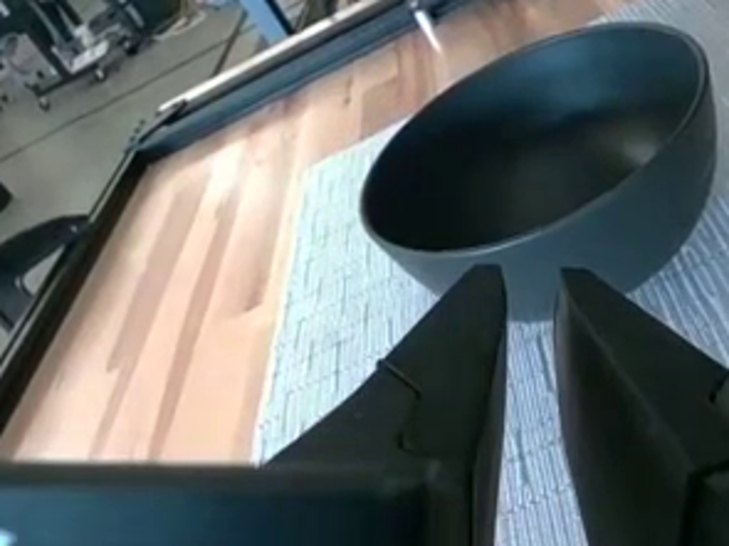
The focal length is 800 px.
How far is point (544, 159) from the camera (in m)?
0.389
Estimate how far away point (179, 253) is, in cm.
58.8
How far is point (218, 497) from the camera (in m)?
0.035
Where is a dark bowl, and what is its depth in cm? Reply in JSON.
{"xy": [542, 176], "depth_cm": 38.4}
